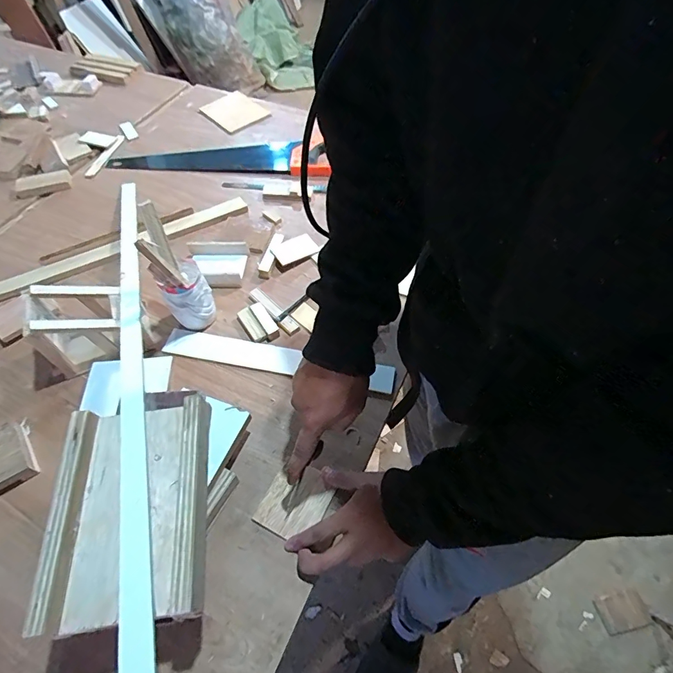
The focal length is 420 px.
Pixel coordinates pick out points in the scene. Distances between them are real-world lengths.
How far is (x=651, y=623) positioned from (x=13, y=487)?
1.416 metres

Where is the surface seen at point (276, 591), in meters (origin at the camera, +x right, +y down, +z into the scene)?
(-0.065, 0.277, 0.449)

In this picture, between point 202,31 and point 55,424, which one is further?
point 202,31

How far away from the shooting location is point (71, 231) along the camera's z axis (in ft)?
2.542

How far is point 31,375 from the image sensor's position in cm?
61.1

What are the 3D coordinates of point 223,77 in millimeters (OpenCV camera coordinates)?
(-641, -1472, 2433)

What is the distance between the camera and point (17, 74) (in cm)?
112.3

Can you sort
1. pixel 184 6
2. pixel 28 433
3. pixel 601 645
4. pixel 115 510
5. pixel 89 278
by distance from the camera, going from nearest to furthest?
1. pixel 115 510
2. pixel 28 433
3. pixel 89 278
4. pixel 601 645
5. pixel 184 6

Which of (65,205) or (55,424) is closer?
(55,424)

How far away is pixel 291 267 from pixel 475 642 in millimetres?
1009

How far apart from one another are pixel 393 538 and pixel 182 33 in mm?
2712

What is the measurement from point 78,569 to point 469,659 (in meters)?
1.004

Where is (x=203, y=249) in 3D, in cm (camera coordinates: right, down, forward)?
(-22.5, -14.8, 72.0)

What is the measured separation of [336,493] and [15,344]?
53.1 centimetres

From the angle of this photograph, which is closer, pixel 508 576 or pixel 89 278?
pixel 508 576

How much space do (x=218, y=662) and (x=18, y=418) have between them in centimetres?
40.8

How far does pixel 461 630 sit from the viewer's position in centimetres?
101.9

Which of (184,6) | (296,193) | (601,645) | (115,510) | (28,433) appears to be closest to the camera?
(115,510)

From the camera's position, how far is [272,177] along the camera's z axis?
2.757ft

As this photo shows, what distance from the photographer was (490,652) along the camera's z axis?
99.7cm

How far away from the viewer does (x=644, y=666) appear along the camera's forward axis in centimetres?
98.5

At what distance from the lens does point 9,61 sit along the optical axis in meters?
1.182

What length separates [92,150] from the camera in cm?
91.2
